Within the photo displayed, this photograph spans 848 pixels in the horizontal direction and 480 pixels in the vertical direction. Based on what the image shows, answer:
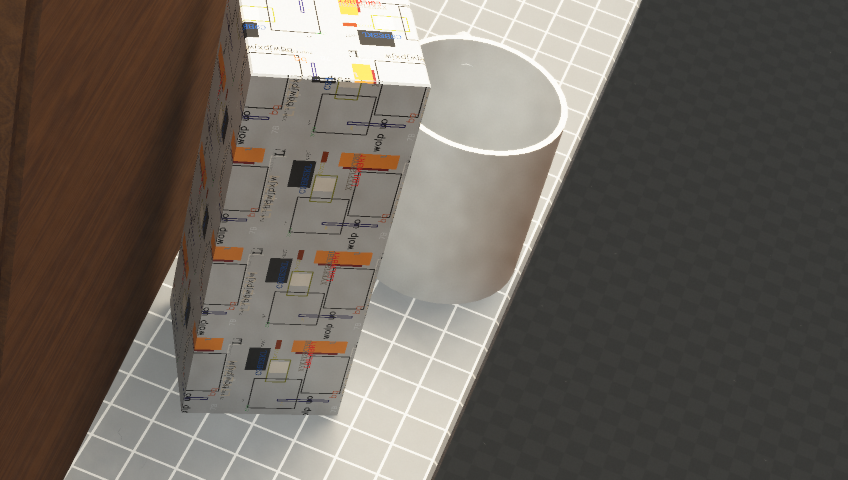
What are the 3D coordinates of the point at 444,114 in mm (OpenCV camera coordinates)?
(10, -62, 999)

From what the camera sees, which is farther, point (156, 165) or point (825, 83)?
point (825, 83)

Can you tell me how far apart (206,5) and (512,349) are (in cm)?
127.2

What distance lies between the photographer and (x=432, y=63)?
97.2 centimetres

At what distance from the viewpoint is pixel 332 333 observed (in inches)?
34.12

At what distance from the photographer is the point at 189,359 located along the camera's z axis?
871 millimetres

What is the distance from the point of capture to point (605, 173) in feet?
7.53

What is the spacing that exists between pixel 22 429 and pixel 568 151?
1.423 feet

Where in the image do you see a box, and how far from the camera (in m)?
(293,200), 0.807 m

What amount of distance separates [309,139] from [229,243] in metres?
0.06

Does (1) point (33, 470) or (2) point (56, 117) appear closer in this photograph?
(2) point (56, 117)

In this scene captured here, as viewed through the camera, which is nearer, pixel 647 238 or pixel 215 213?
pixel 215 213

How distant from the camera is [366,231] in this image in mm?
826

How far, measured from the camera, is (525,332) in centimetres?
208.0

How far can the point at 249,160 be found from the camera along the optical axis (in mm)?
788

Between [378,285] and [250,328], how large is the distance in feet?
0.42

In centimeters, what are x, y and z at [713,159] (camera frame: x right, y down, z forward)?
(33.8, -9.4, 235.8)

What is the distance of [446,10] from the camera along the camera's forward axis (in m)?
1.15
